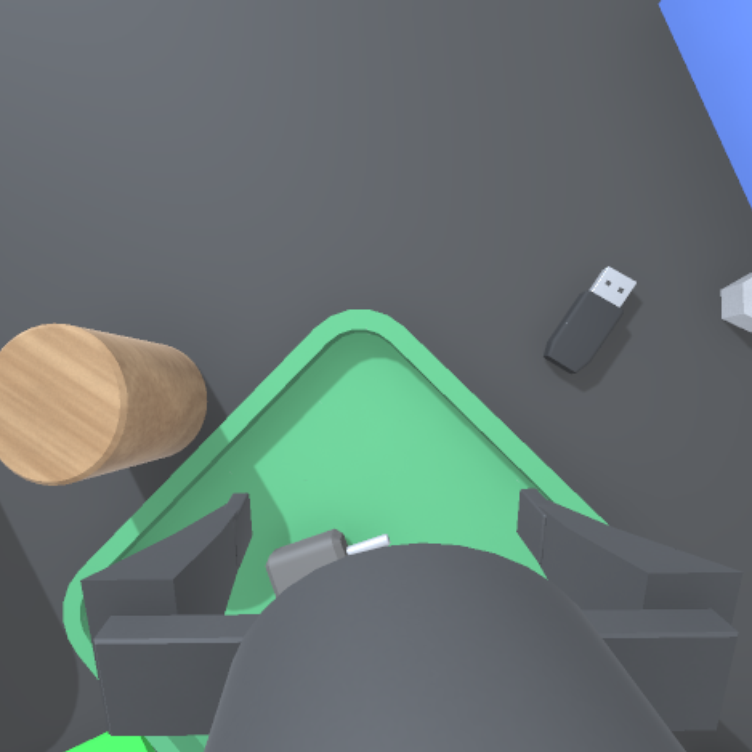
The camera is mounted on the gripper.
- the cylinder side-to-side offset from the jaws: left 0.091m
- pixel <420, 18> lateral offset from the jaws: right 0.020m
- the USB stick left or right of hand: right
- gripper approach offset of the USB stick: 0.042m
- pixel <68, 289> distance from fingertips: 0.177m
- hand-cam up/down offset from the gripper axis to the USB stick: up 0.055m
- the cylinder forward separation from the fingertips along the tool axis: 0.008m
